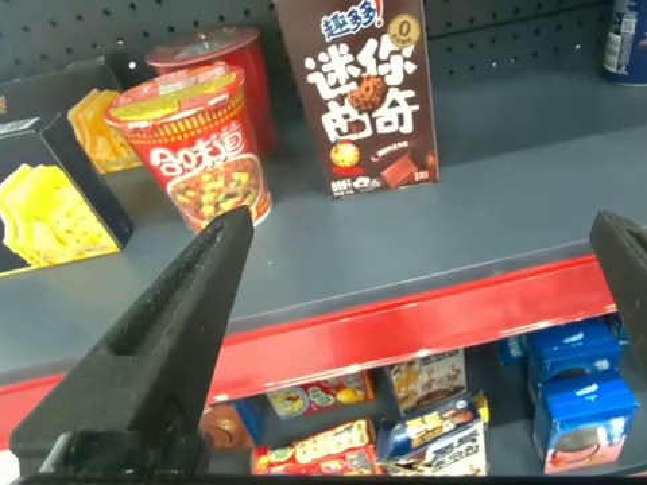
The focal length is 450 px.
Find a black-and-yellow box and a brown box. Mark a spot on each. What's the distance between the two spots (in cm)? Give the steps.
Black-and-yellow box: pixel (41, 214), depth ≈ 31.4 cm
Brown box: pixel (355, 39), depth ≈ 27.7 cm
Offset in the image plane ≈ 24.7 cm
Depth offset = 31.4 - 27.7 = 3.7 cm
Total distance = sqrt(offset in the image plane^2 + depth offset^2) = sqrt(24.7^2 + 3.7^2) = 25.0 cm
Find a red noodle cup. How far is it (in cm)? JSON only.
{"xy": [178, 119], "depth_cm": 26.5}
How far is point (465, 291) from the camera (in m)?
0.272
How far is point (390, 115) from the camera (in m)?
0.311
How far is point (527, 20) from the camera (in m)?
0.463
